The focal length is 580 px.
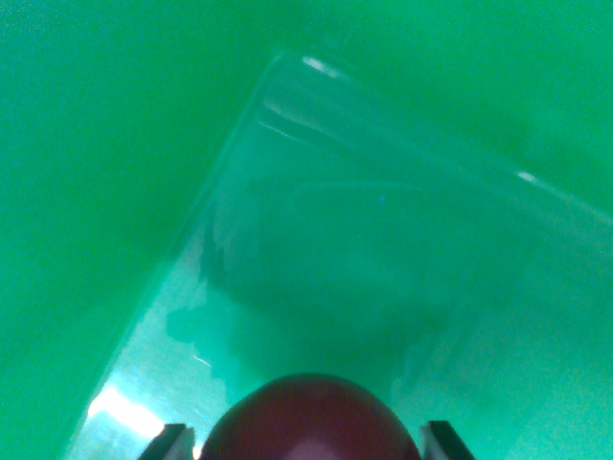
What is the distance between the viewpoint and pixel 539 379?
18.6cm

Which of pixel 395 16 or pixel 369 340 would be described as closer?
pixel 395 16

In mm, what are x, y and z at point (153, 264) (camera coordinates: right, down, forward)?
(-48, 8, 179)

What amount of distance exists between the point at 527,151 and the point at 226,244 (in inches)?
3.76

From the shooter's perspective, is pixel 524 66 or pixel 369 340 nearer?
pixel 524 66

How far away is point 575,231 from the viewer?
0.18 m

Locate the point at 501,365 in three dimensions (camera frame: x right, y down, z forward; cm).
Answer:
(6.0, 4.1, 18.6)

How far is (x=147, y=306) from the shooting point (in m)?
0.18

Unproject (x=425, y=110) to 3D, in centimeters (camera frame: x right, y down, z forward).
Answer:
(3.5, -3.8, 17.9)

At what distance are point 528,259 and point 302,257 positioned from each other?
7.1cm

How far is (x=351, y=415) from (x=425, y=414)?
0.205ft

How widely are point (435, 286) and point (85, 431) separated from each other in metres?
0.12

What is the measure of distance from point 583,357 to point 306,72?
0.12 meters

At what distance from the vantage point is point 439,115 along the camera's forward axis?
0.18 m

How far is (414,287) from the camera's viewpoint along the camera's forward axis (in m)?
0.18

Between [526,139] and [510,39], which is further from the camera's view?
[526,139]

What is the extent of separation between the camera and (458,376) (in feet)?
0.61

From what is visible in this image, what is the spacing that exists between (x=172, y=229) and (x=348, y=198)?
0.06 metres

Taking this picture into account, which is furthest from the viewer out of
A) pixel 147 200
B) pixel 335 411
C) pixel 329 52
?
pixel 329 52

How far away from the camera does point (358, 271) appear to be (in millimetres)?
184

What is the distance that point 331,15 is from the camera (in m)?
0.16

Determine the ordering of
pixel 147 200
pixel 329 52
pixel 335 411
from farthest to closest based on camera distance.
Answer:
pixel 329 52
pixel 147 200
pixel 335 411

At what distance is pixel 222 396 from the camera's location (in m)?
0.19
